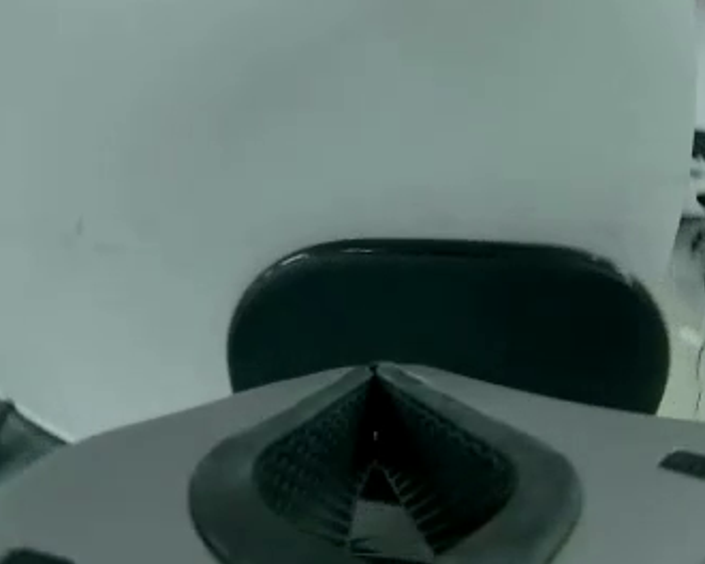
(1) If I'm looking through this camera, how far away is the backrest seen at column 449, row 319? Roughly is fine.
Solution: Around 0.26 m.
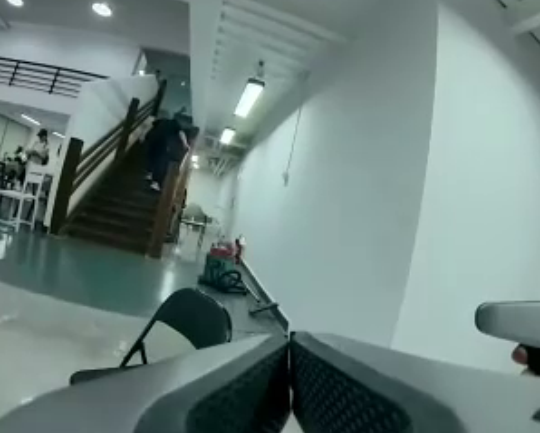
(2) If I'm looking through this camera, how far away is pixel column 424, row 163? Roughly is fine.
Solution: Around 1.02 m.
